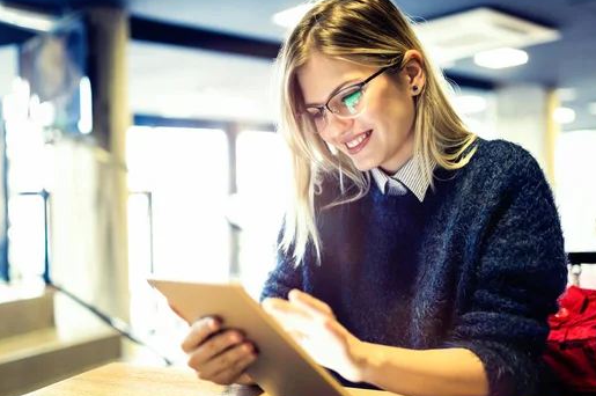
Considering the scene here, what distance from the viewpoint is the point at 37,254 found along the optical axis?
515 cm

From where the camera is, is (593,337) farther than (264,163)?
No

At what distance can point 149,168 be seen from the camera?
9.67 m

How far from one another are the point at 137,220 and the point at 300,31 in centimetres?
820

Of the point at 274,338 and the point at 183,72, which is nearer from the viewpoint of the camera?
the point at 274,338

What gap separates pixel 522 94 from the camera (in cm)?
875

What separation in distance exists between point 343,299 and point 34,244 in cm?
461

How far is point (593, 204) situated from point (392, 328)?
3076 mm

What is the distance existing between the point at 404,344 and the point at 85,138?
12.5 ft

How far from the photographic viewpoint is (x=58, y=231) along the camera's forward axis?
16.0 feet

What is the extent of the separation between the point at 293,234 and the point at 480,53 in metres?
5.56

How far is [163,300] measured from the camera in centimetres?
106

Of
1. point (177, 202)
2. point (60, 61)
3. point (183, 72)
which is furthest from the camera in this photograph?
point (177, 202)

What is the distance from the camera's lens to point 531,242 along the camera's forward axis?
1069mm

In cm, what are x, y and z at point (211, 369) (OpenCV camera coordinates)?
(-15, 29, 102)

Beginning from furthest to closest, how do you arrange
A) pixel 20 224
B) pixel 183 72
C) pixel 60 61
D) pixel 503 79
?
pixel 503 79 → pixel 183 72 → pixel 20 224 → pixel 60 61

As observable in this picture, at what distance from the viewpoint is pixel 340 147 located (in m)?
1.35

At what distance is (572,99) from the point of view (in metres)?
9.62

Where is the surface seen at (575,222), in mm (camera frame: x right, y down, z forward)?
(1328, 119, 2931)

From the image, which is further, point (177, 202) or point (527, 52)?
point (177, 202)

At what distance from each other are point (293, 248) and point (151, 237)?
8112mm

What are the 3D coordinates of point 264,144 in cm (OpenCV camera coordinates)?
(-64, -103, 1163)

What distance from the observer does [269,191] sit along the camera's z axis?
10.9 meters
